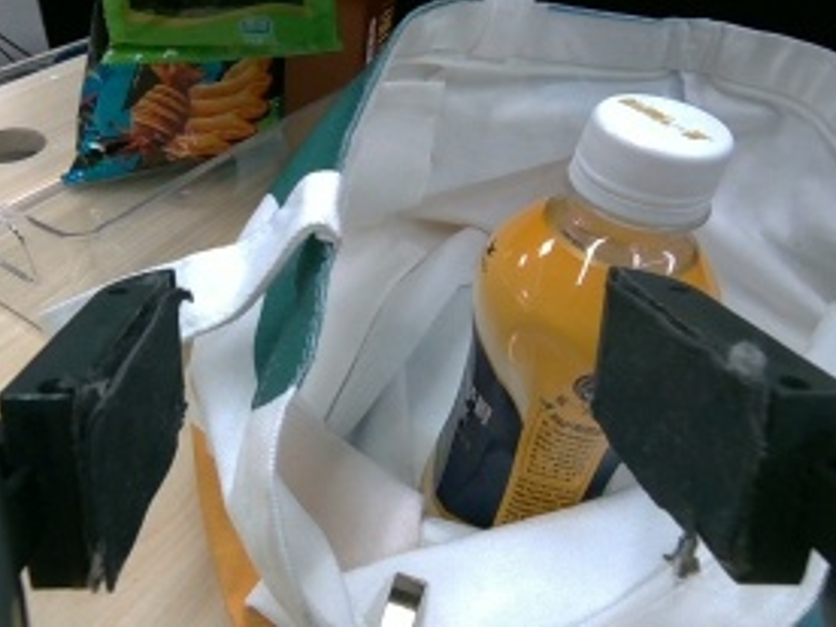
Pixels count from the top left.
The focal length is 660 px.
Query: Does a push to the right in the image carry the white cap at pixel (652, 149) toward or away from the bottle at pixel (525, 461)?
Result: Away from.
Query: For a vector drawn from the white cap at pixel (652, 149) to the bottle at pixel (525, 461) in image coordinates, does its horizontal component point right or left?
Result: Left.
